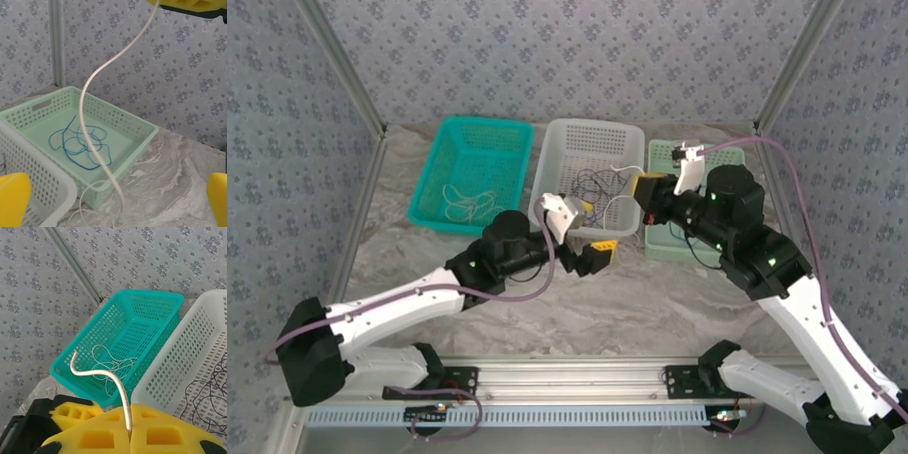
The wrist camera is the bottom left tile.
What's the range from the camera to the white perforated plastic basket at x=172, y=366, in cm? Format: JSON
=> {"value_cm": 48.4}
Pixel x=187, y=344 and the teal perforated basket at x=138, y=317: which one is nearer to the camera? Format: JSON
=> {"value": "pixel x=187, y=344"}
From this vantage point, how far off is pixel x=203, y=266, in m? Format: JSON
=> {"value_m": 0.616}
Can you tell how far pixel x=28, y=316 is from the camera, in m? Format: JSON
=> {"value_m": 0.812}
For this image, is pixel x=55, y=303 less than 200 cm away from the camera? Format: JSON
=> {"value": true}
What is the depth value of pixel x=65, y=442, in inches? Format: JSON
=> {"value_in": 2.6}
